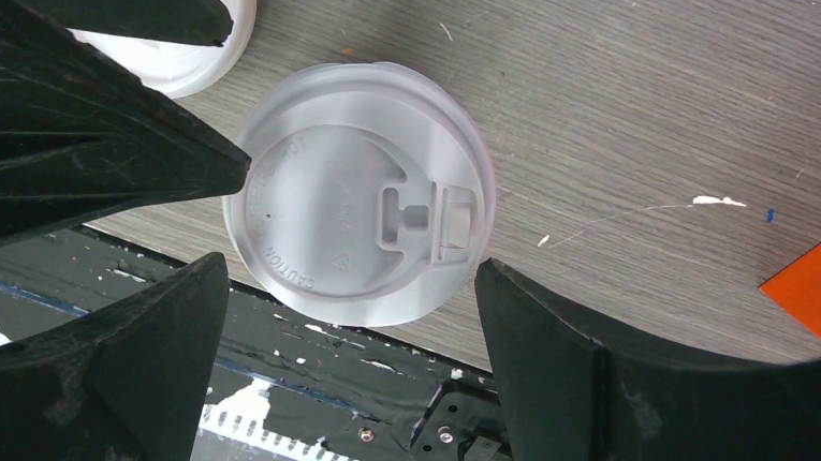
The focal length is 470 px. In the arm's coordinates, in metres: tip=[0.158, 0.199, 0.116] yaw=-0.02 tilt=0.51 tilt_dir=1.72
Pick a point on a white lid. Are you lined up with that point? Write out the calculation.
White lid: at (357, 214)
Where the gripper would land: (351, 265)
Offset right in the image ≈ 0.003 m
Offset up in the image ≈ 0.019 m
Image right, in the arm's axes = (cos(yaw), sin(yaw)) = (cos(-0.02), sin(-0.02)) = (1.000, -0.020)
Image up, in the arm's axes = (-sin(yaw), cos(yaw)) = (0.020, 1.000)
Move = offset right × image right + offset up × image up = 0.003 × (1.000, -0.020) + 0.019 × (0.020, 1.000) = (0.003, 0.019) m
New position = tip + move = (0.158, 0.199) + (0.003, 0.019) = (0.161, 0.218) m
Length of the move = √(0.003² + 0.019²) = 0.019 m
Lined up (within 0.02 m)? 0.019 < 0.02, so yes
